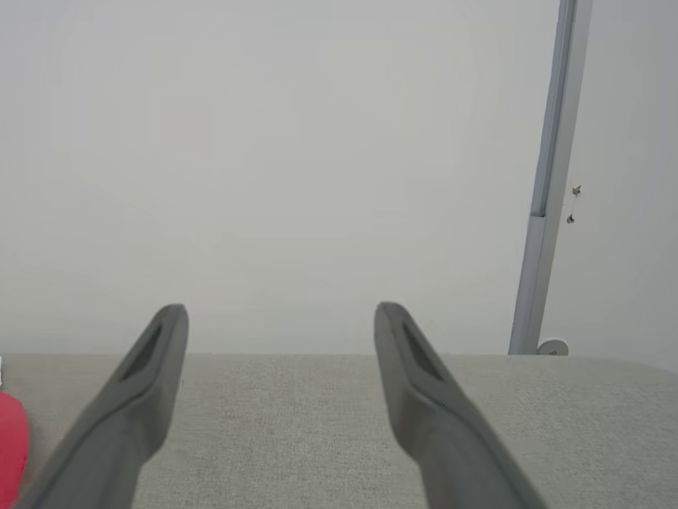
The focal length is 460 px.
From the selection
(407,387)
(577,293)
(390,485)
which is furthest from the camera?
(577,293)

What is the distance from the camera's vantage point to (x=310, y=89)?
1.752 feet

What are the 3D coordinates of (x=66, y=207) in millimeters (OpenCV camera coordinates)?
(-345, -58, 544)

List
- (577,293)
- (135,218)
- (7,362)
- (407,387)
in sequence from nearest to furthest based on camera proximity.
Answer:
1. (407,387)
2. (7,362)
3. (135,218)
4. (577,293)

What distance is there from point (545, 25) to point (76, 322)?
27.16 inches

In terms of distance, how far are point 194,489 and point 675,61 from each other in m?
0.709

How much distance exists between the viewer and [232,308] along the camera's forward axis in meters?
0.610

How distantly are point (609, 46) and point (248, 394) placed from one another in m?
0.578

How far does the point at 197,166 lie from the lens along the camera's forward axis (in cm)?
54.6

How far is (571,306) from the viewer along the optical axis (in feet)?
2.329

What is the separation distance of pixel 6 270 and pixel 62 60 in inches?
11.27

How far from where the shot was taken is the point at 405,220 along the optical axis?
59.7cm

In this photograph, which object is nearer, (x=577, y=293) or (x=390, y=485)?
(x=390, y=485)

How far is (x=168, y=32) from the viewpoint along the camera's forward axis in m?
0.495

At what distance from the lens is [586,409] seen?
16.05 inches

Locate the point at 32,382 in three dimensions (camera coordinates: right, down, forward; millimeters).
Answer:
(-293, 125, 410)

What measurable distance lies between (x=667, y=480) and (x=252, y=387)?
30.2 cm

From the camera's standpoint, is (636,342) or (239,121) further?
(636,342)

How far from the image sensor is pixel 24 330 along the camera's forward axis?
59.1cm

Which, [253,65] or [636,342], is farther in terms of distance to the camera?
[636,342]

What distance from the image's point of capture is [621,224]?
675mm

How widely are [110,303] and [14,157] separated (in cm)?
22.2

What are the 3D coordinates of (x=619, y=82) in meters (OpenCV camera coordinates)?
(0.340, -0.211, 0.605)
